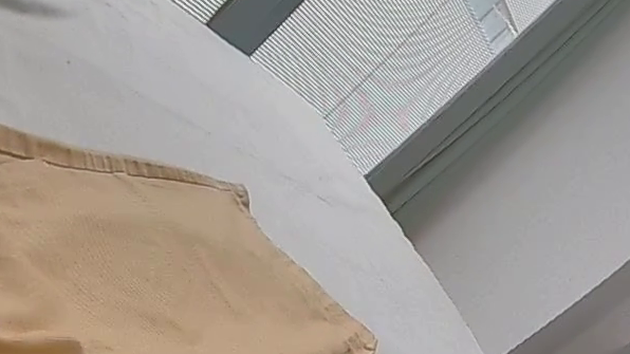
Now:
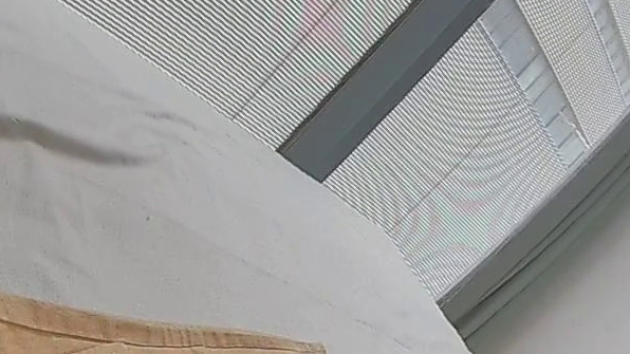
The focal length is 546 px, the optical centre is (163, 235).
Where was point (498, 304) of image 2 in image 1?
[423, 181]
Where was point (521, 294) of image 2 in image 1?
[446, 172]
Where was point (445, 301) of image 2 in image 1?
[372, 176]
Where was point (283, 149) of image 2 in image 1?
[212, 23]
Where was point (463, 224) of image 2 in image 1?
[390, 102]
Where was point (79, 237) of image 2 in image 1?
[0, 71]
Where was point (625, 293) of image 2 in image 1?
[547, 173]
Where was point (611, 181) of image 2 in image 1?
[537, 65]
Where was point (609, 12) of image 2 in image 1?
out of view
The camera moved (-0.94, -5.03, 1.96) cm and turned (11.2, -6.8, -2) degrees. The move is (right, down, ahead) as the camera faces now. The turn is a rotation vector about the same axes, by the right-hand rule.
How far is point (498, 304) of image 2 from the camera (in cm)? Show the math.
Same point in image 1: (423, 181)
Lens distortion: too large to triangulate
Depth ≈ 186.5 cm
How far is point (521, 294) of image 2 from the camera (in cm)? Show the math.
Same point in image 1: (446, 172)
Lens distortion: too large to triangulate
Depth ≈ 184.6 cm
